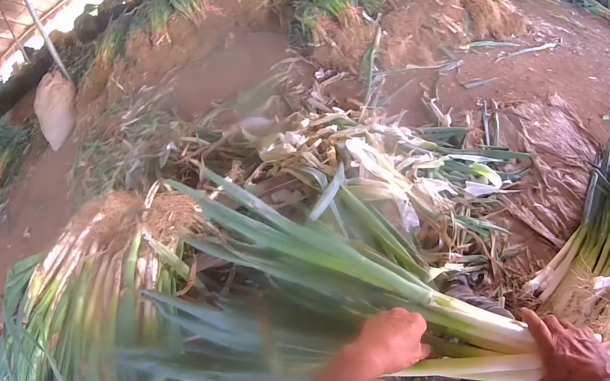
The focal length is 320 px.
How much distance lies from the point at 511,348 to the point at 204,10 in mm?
2284

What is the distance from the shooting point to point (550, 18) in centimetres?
150.0

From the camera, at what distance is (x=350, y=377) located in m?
0.28

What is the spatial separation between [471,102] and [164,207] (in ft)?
4.00

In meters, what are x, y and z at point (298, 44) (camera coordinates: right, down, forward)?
(-0.054, -0.855, 1.732)

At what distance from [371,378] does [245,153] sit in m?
1.02

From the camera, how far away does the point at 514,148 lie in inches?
40.14

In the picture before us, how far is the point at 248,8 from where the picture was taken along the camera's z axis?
183.9cm

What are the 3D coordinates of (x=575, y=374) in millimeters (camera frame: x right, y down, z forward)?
(321, 219, 231)

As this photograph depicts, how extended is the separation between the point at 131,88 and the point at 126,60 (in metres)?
0.22

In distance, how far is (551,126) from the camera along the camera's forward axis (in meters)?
1.01

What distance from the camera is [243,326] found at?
464 millimetres

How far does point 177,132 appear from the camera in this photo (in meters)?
1.41

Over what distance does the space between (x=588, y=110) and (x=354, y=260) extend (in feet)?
4.66

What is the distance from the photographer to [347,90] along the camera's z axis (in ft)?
4.72

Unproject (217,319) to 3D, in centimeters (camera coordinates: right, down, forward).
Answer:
(-14.9, 20.9, 48.4)

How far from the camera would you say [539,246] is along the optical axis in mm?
786

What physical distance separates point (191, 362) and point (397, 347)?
365 mm
